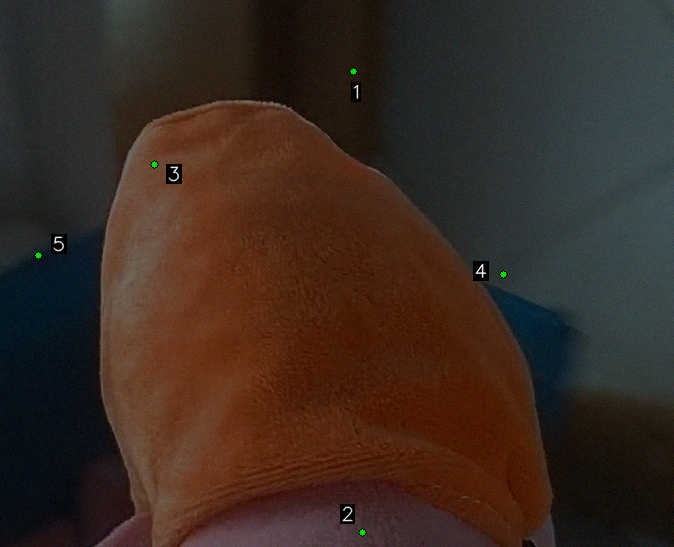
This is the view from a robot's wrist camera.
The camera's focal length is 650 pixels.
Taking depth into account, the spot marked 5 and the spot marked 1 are 0.407 meters apart.
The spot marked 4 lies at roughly 0.828 meters from the camera.
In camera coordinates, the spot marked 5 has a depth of 0.532 meters.
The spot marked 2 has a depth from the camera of 0.079 meters.
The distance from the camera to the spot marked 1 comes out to 0.732 meters.
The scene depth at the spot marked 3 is 0.139 meters.
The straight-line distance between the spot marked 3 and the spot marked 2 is 0.094 meters.
